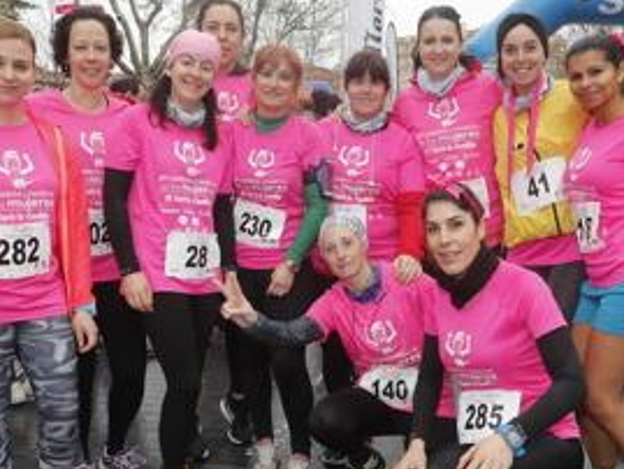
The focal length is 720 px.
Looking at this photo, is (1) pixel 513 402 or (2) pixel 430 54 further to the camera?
(2) pixel 430 54

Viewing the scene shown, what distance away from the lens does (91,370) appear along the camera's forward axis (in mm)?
3394

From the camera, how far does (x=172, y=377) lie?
112 inches

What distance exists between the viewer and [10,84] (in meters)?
2.58

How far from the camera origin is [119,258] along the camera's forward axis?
110 inches

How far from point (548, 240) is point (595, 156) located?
407 millimetres

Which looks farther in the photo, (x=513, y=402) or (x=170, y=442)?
(x=170, y=442)

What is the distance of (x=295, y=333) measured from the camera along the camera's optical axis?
2.90 meters

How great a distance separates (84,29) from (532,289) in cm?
207

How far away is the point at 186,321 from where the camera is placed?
2.84m

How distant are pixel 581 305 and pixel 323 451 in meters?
1.61

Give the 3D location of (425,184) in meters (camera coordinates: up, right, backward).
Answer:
(0.22, 0.50, -3.11)

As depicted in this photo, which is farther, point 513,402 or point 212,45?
point 212,45

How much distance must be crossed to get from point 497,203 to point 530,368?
888mm

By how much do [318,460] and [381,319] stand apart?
3.64 ft

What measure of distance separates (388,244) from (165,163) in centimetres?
101

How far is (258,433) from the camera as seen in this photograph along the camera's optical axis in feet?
11.0

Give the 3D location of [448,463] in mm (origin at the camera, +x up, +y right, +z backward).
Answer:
(-761, 463, -2436)

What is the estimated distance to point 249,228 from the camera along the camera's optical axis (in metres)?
3.12

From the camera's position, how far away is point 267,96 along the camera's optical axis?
3.02 meters

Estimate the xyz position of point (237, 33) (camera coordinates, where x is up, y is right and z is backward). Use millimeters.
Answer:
(1001, -363, -3567)
